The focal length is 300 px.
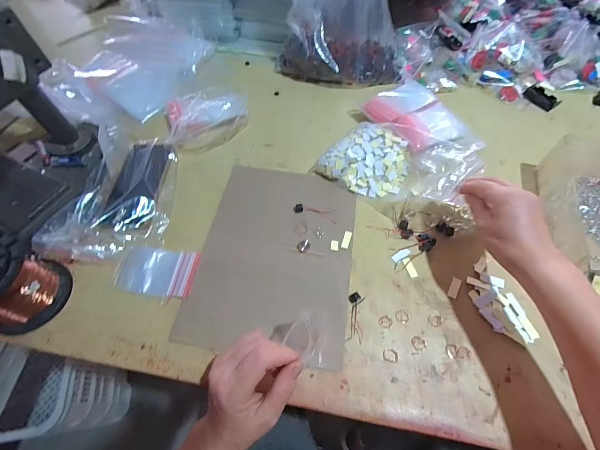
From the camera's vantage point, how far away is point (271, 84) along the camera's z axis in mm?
609

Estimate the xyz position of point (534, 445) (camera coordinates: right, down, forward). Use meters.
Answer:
(0.236, 0.221, 0.297)

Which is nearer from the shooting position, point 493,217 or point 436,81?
point 493,217

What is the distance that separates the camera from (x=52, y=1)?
90.0 centimetres

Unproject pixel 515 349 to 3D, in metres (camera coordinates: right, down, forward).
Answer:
(0.251, 0.145, 0.344)

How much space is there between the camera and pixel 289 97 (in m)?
0.580

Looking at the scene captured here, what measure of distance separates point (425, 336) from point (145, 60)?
721 millimetres

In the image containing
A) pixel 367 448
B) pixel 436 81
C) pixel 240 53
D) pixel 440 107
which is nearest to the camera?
pixel 440 107

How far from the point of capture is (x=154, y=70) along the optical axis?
603 millimetres

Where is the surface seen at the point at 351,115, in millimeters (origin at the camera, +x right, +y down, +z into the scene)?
(97, -206, 556)

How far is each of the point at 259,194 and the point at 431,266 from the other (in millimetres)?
270

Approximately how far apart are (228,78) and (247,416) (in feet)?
1.994

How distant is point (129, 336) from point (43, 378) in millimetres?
908

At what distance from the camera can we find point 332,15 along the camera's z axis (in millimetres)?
537

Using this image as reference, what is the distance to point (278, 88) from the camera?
1.967 ft

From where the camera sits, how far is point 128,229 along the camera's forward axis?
412mm

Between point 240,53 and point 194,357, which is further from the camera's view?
point 240,53

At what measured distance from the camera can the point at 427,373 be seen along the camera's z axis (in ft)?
1.090

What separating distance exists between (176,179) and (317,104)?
0.289 metres

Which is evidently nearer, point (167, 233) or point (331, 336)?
point (331, 336)

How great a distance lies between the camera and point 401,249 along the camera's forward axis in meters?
0.412

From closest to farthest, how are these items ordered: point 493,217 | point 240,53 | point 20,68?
1. point 493,217
2. point 20,68
3. point 240,53

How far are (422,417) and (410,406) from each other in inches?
0.57
